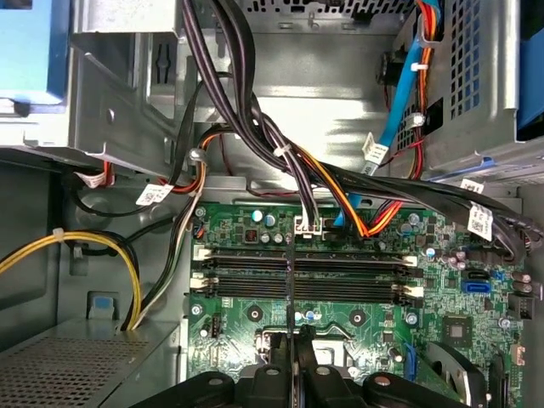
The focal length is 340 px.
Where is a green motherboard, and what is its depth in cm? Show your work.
Position in the image: (367, 323)
Edges: (191, 282), (522, 313)
Apparent size = sqrt((522 - 191)^2 + (313 - 282)^2) = 332 px
True size ≈ 23.0 cm
Distance from the camera = focal length * true size / apparent size = 340 * 23.0 / 332 = 23.6 cm
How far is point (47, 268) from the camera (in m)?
0.25
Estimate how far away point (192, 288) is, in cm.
24.3
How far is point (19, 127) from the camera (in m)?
0.11
